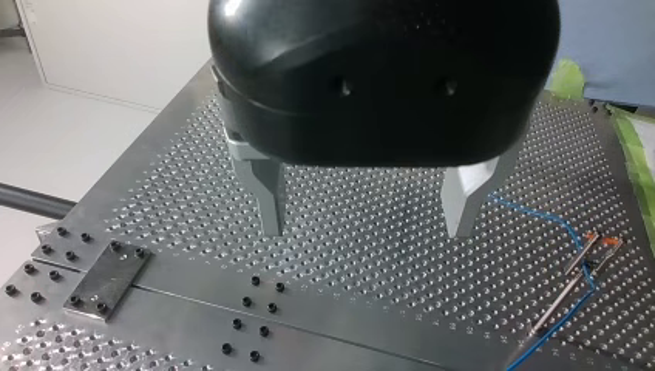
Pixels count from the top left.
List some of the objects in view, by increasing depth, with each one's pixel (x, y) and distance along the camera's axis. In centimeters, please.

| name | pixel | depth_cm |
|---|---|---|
| metal plate | [365, 257] | 60.6 |
| green tape | [567, 79] | 105.4 |

